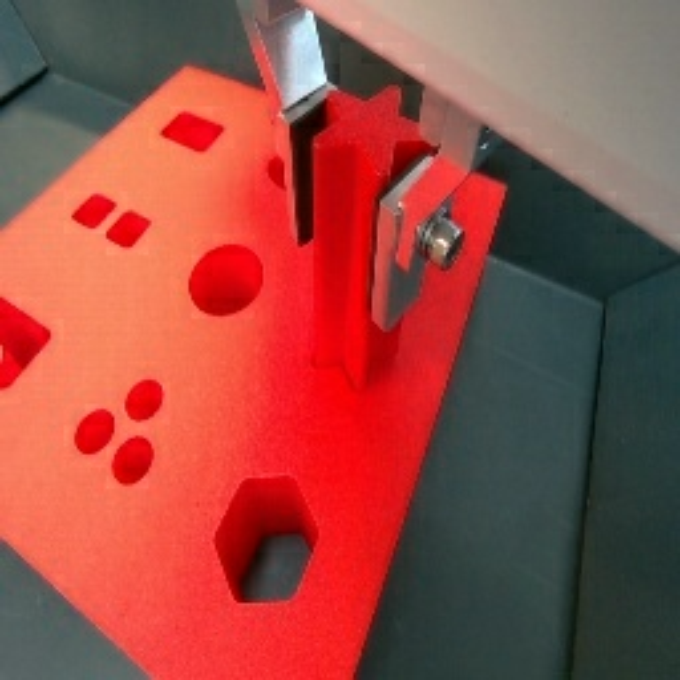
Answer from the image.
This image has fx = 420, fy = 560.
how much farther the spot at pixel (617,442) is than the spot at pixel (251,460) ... 4.2 cm
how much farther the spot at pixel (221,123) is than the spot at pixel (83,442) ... 9.5 cm
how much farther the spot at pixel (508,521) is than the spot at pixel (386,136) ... 7.6 cm
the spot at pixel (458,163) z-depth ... 10.4 cm
